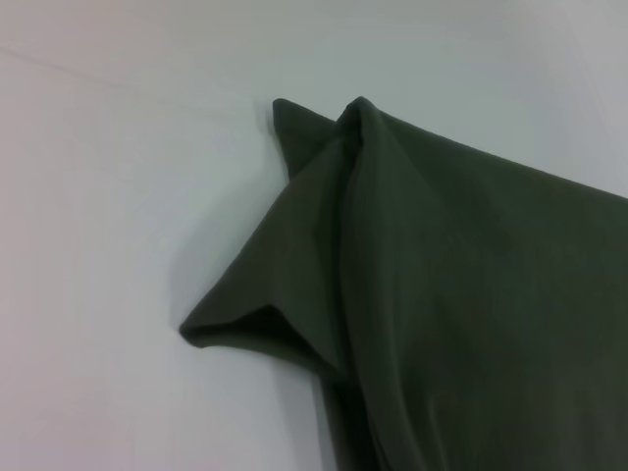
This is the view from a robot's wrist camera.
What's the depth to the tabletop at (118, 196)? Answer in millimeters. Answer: About 230 mm
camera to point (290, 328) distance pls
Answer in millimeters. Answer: About 217 mm
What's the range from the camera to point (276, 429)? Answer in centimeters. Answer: About 19.8 cm
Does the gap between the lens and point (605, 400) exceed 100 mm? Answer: Yes
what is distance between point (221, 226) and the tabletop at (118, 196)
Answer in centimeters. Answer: About 4.1 cm
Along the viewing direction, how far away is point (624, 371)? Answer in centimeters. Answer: About 28.9 cm
